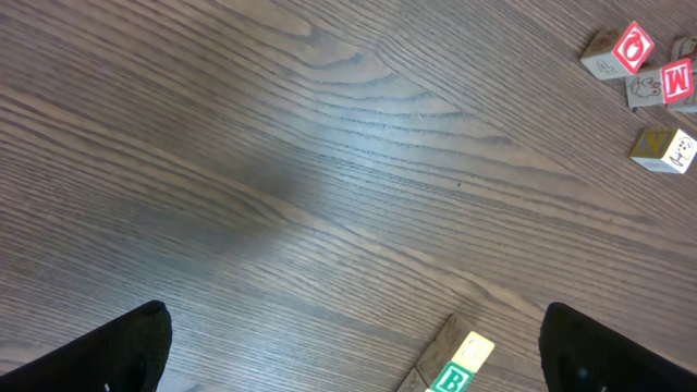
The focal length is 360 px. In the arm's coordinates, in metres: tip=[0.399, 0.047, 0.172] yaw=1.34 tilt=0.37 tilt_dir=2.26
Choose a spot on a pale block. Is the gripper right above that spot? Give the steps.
Pale block: pixel (473, 353)
Spot straight below the gripper: (294, 203)
Gap right in the picture ≈ 0.143 m
Gap up in the picture ≈ -0.127 m
Picture right, in the arm's axes = (cos(yaw), sin(yaw)) = (cos(1.34), sin(1.34)) = (0.229, 0.973)
Picture up, in the arm's axes = (-sin(yaw), cos(yaw)) = (-0.973, 0.229)
Move = gap right × picture right + gap up × picture up = 0.143 × (0.229, 0.973) + (-0.127) × (-0.973, 0.229) = (0.156, 0.110) m
Goal = tip + move = (0.399, 0.047) + (0.156, 0.110) = (0.555, 0.157) m
Length of the move = √(0.156² + 0.110²) = 0.191 m
Lined up (within 0.02 m)? 0.191 ≥ 0.02, so no
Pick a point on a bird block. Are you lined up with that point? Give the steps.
Bird block: pixel (659, 86)
Spot straight below the gripper: (294, 203)
Gap right in the picture ≈ 0.295 m
Gap up in the picture ≈ 0.094 m
Picture right, in the arm's axes = (cos(yaw), sin(yaw)) = (cos(1.34), sin(1.34)) = (0.229, 0.973)
Picture up, in the arm's axes = (-sin(yaw), cos(yaw)) = (-0.973, 0.229)
Move = gap right × picture right + gap up × picture up = 0.295 × (0.229, 0.973) + 0.094 × (-0.973, 0.229) = (-0.024, 0.309) m
Goal = tip + move = (0.399, 0.047) + (-0.024, 0.309) = (0.375, 0.356) m
Length of the move = √((-0.024)² + 0.309²) = 0.310 m
Lined up (within 0.02 m)? 0.310 ≥ 0.02, so no
